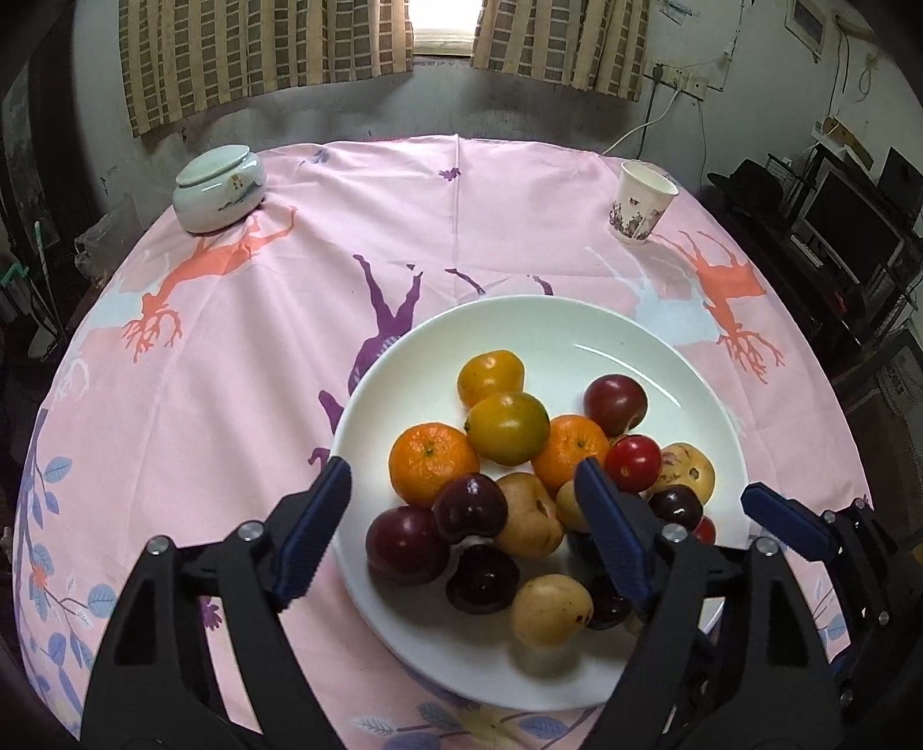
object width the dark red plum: 3.2 centimeters
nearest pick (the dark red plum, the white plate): The dark red plum
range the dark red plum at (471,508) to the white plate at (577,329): 16.0 centimeters
